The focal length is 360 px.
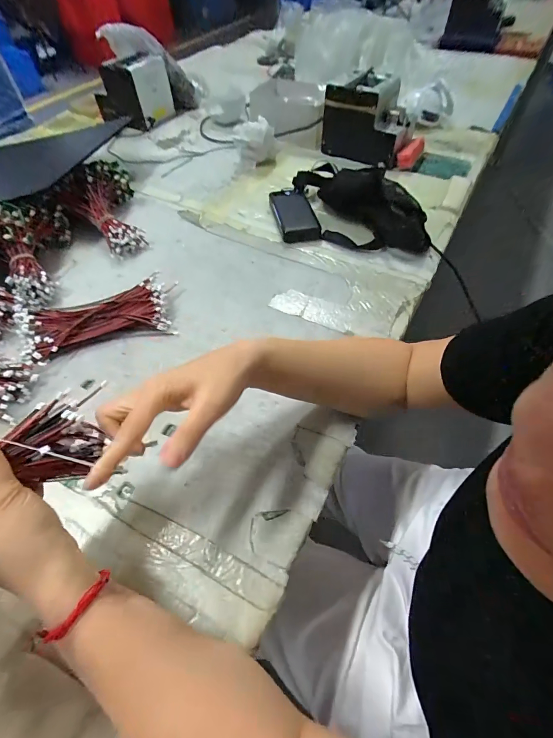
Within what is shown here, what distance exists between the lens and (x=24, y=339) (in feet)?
1.615

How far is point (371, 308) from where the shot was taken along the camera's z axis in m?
0.555

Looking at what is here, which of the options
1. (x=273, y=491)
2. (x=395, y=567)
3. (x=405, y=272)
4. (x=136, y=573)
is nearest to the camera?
(x=136, y=573)

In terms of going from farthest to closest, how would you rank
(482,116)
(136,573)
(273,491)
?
(482,116)
(273,491)
(136,573)

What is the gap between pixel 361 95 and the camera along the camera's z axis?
0.804m

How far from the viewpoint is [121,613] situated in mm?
255

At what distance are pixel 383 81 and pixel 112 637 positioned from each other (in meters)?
1.098

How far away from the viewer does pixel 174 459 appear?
10.17 inches

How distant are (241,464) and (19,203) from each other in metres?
0.583

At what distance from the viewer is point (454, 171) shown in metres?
0.902

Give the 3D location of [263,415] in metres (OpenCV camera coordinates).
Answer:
(-0.016, 0.059, 0.448)

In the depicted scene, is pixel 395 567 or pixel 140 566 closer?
pixel 140 566

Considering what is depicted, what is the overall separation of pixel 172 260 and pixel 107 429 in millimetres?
412

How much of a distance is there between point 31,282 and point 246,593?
1.733ft

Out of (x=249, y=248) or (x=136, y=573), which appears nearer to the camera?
(x=136, y=573)

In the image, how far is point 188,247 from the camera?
65.3cm

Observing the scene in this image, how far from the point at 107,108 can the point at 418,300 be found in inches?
40.62

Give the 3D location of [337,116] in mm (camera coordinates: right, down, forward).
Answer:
(143, -587, 830)

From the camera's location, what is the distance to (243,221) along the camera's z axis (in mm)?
715

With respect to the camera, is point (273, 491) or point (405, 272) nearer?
point (273, 491)

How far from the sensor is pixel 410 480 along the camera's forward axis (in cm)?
65.9

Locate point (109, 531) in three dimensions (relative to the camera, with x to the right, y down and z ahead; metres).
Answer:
(-0.170, 0.165, 0.363)

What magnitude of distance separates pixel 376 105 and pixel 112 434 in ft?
3.038
